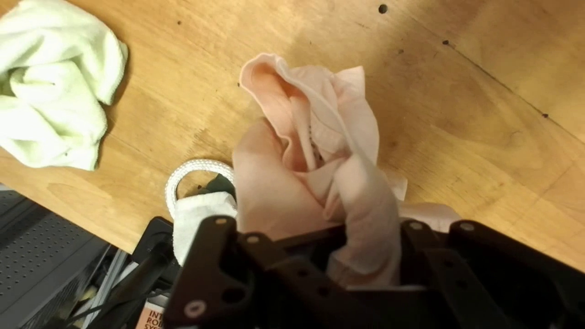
Estimate depth: the spot at 533,182. I need it in metres. Answer in JSON. Answer: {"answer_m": 0.406}
If I'm looking through this camera, how far away is the spot at 47,97? I need it in metres. Answer in JSON. Answer: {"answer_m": 0.348}
depth of the spot at 97,22
I need it in metres. Answer in JSON. Answer: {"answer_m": 0.361}
Please give distance of the spot at 97,22 from the spot at 76,23. I need it in metres. Answer in JSON. Answer: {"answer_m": 0.020}
How far back from the lens is the spot at 93,99? I need it in metres. Answer in JSON. Answer: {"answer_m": 0.374}
